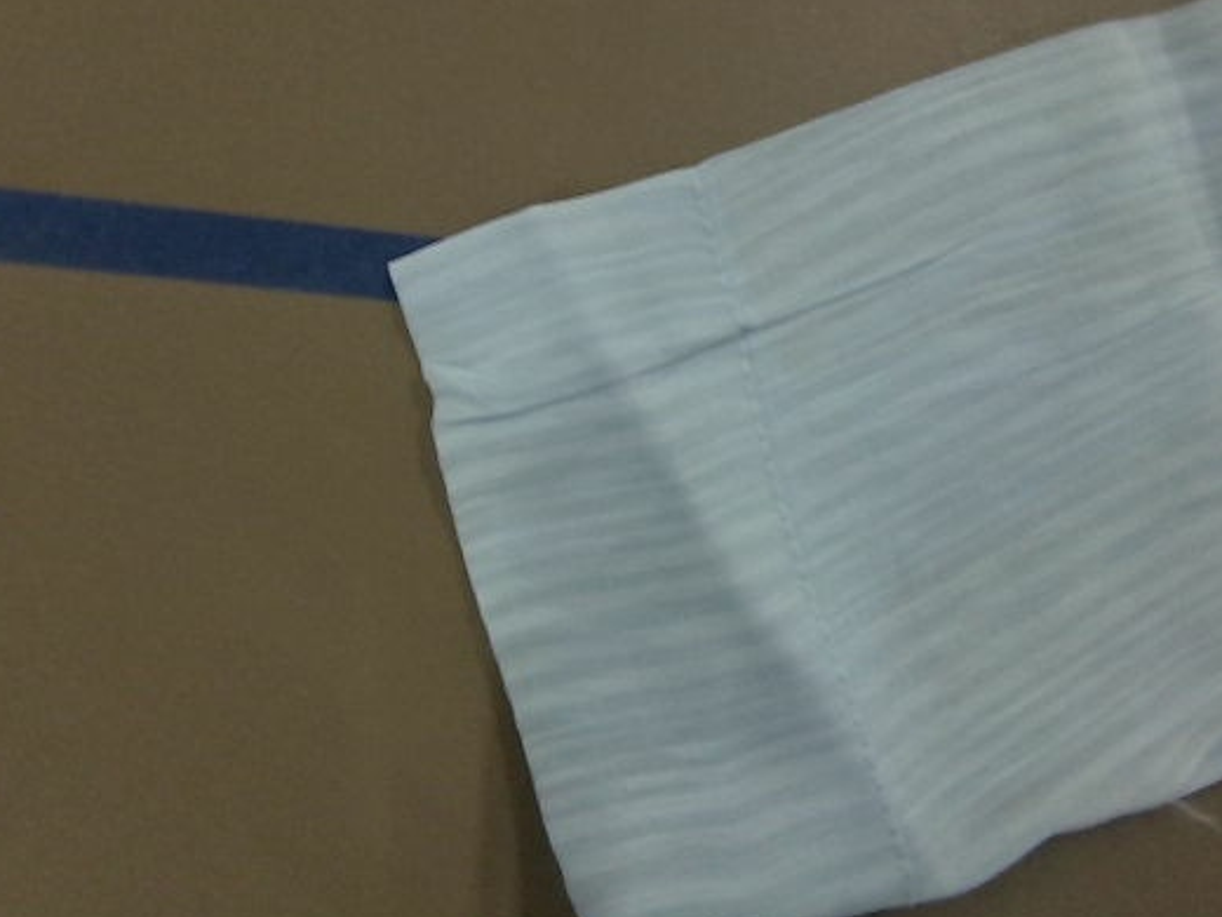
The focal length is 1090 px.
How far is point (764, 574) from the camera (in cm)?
16.3
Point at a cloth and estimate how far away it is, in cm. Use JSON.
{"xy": [898, 450], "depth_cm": 16.9}
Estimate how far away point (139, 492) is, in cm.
14.9
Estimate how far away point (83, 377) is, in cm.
14.8
